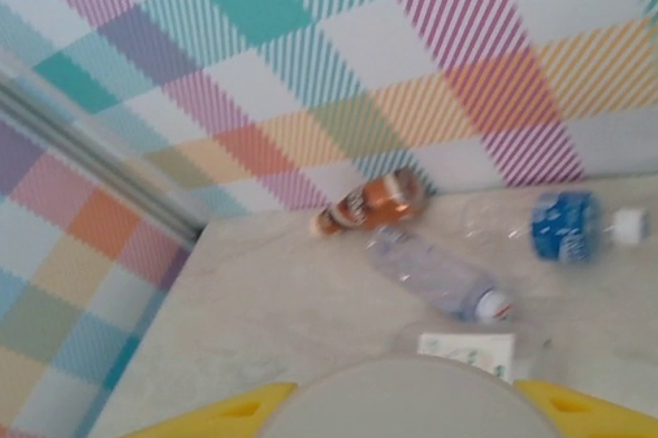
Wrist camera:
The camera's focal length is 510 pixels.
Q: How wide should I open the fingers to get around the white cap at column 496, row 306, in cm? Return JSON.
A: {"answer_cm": 3.3}
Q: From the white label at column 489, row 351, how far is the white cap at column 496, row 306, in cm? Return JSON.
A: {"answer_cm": 4.7}
